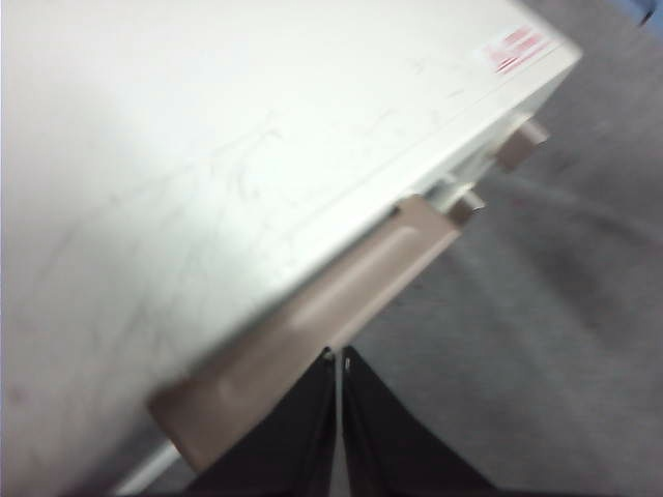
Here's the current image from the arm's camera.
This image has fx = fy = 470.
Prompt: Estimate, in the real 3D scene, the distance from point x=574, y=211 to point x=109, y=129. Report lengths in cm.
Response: ~45.6 centimetres

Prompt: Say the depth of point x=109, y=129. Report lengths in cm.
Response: The depth is 17.0 centimetres.

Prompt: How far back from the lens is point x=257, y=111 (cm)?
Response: Roughly 18.9 centimetres from the viewpoint.

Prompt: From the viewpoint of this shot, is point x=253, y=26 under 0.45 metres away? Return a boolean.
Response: True

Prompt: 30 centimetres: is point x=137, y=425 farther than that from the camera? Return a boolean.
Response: False

